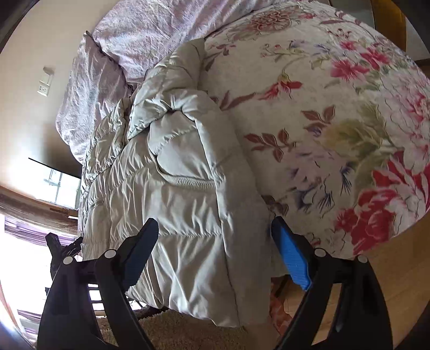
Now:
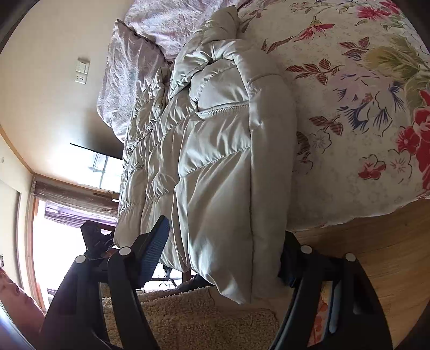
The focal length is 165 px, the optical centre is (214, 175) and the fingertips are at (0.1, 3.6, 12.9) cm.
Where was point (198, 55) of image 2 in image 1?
[157, 102]
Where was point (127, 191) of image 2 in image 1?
[90, 226]
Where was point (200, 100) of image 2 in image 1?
[160, 156]
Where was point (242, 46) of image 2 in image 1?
[204, 106]
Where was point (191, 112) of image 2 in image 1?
[150, 163]
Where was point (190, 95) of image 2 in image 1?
[148, 145]
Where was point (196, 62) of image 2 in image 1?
[155, 109]
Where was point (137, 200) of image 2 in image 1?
[102, 238]
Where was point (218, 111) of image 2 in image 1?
[184, 183]
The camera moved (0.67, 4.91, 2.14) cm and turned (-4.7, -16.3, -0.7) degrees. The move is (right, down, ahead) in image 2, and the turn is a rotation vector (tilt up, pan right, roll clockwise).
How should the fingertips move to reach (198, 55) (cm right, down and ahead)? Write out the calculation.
Match in image 1: (157, 102)
Lens distortion: too large to triangulate
Estimated depth ~ 18.0 cm
Right of the camera ~ -2.2 cm
Down from the camera ~ -16.2 cm
Offset = (right, down, depth) - fingertips = (-2.2, -16.2, 18.0) - (0.1, 3.6, 12.9) = (-2.3, -19.8, 5.1) cm
Between the fingers? no
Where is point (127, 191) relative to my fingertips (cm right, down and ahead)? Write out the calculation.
Match in image 1: (90, 226)
Lens distortion: too large to triangulate
Estimated depth ~ 31.3 cm
Right of the camera ~ -18.3 cm
Down from the camera ~ 3.5 cm
Offset = (right, down, depth) - fingertips = (-18.3, 3.5, 31.3) - (0.1, 3.6, 12.9) = (-18.4, -0.1, 18.4) cm
Between the fingers? no
